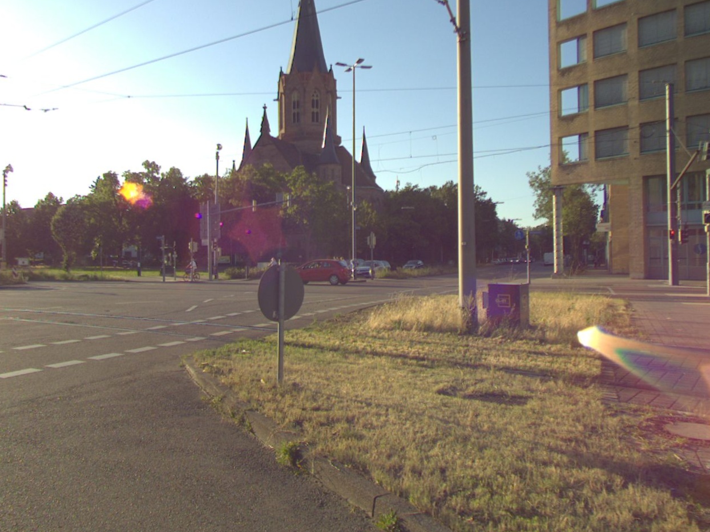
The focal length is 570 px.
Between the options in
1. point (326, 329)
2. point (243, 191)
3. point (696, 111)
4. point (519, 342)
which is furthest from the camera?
point (243, 191)

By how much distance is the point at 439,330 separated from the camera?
10.3 m

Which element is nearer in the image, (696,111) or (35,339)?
(35,339)

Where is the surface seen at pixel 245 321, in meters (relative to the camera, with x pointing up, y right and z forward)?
(-1.20, -2.48, 12.65)

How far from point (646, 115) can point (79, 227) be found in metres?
46.6

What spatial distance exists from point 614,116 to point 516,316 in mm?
36658

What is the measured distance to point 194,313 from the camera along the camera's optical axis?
14.1 metres

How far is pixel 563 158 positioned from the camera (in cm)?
4449

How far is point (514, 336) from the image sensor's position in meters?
9.55

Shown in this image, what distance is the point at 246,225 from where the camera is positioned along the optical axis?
7449cm

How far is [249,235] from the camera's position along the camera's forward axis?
249ft

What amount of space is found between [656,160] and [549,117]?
8340mm

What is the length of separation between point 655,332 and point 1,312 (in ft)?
50.7

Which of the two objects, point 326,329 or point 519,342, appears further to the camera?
point 326,329

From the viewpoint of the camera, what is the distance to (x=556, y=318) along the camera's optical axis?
1190cm

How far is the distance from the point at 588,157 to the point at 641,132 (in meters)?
3.70

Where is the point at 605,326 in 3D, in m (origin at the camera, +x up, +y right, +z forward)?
(-1.02, 4.37, 10.61)

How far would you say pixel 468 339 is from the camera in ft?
31.9

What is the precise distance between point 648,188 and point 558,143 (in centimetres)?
693

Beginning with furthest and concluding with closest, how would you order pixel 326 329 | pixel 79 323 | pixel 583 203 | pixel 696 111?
pixel 583 203, pixel 696 111, pixel 79 323, pixel 326 329

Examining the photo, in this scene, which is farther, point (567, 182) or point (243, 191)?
point (243, 191)

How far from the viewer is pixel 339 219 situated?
7186 cm

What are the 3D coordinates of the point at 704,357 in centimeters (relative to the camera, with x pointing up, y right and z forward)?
(-118, 463, 820)
